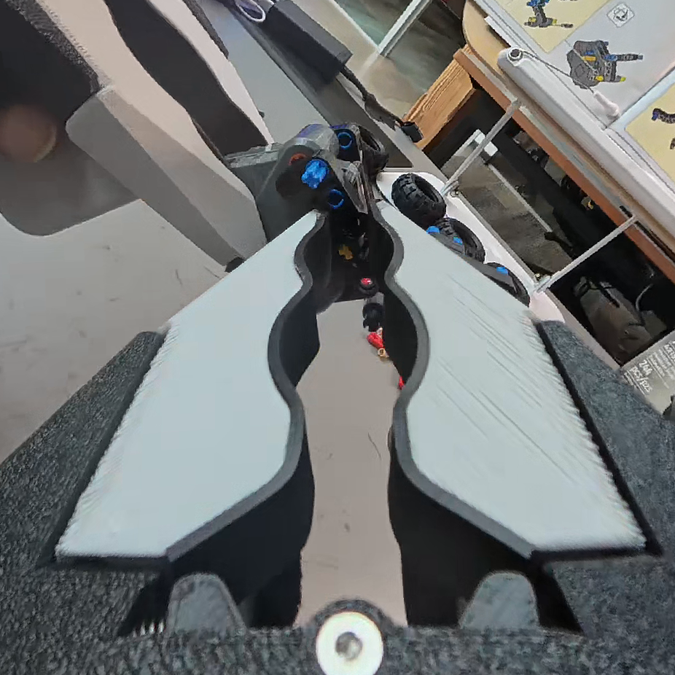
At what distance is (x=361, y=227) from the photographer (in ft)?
0.48

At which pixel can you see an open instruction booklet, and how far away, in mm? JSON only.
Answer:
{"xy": [641, 55], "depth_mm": 445}

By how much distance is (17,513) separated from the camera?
71 mm

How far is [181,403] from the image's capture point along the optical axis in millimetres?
84

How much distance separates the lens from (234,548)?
7.1 centimetres

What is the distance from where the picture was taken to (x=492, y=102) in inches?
70.96

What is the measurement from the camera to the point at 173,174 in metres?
0.14

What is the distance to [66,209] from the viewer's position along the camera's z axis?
152 millimetres

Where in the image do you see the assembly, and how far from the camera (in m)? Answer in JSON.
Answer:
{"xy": [322, 169], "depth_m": 0.142}
